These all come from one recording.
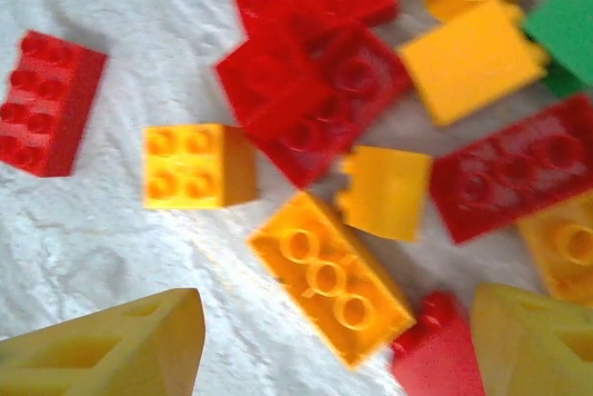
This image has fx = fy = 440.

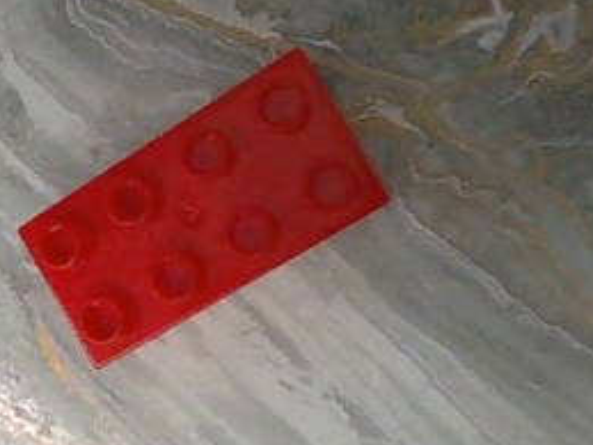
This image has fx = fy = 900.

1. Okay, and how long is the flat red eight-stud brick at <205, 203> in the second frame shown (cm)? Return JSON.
{"answer_cm": 6.3}
